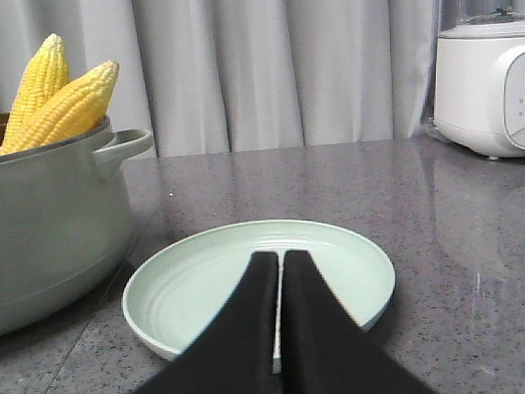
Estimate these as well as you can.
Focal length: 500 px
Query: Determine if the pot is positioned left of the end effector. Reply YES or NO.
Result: YES
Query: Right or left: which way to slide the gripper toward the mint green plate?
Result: I'd say left.
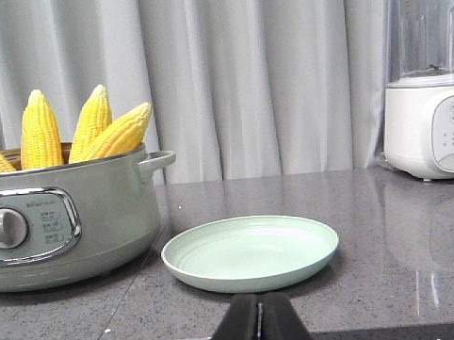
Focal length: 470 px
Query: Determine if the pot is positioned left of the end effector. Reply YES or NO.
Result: YES
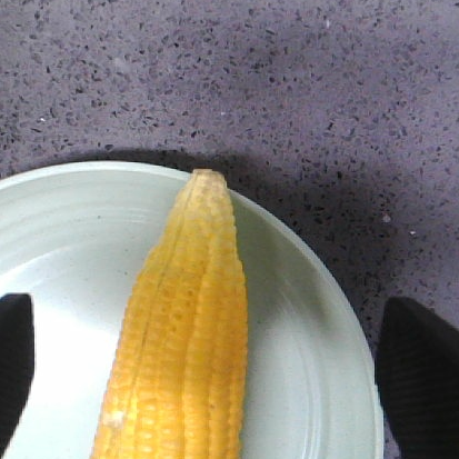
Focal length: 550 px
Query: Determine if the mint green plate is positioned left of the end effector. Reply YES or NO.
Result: YES
